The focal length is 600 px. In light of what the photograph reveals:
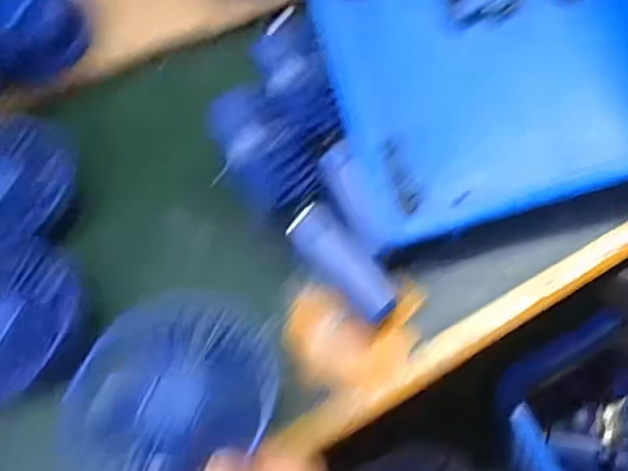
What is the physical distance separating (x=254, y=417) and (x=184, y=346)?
1.89 inches

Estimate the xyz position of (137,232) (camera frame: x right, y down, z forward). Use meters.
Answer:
(-0.120, -0.005, 0.470)

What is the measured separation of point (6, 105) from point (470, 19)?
1.146 feet

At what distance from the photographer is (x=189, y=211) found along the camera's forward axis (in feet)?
1.583

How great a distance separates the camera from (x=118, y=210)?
47.6 centimetres

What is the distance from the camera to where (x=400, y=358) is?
0.415 meters

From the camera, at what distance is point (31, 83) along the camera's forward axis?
48.6cm

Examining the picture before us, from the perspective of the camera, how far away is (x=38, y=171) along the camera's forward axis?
1.534 ft

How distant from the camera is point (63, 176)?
473 millimetres

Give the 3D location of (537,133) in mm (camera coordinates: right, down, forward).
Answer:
(170, -77, 426)

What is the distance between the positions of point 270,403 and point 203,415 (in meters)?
0.030

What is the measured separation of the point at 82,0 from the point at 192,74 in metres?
0.095

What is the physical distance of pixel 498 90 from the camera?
0.443m

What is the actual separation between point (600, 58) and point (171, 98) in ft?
1.127

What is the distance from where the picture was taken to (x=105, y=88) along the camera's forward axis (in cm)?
50.7

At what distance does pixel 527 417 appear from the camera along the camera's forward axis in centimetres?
67.5

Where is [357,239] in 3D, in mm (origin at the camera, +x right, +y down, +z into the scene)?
(31, 2, 393)

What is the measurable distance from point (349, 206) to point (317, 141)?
0.050m
